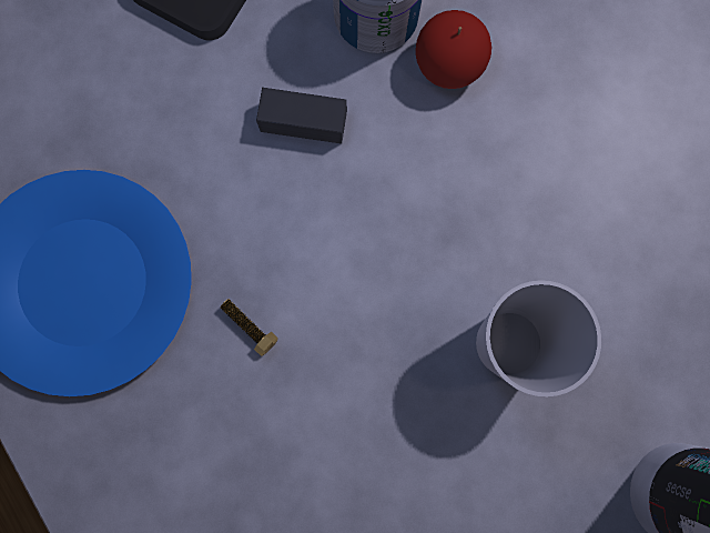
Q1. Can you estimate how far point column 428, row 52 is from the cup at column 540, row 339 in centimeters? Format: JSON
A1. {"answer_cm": 27.1}

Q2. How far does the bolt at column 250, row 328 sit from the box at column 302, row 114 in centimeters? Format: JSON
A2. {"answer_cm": 19.5}

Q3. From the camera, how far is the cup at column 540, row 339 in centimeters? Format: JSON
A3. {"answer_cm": 62.9}

